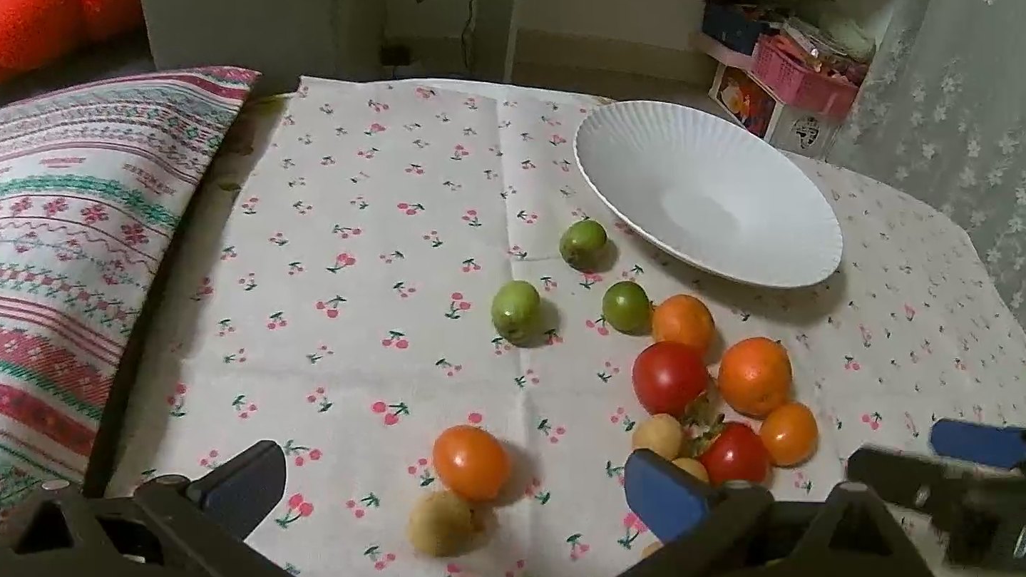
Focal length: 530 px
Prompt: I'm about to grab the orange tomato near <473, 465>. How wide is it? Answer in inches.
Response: 1.3

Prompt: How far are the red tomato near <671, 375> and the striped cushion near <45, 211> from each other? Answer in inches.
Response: 13.8

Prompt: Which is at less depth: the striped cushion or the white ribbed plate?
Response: striped cushion

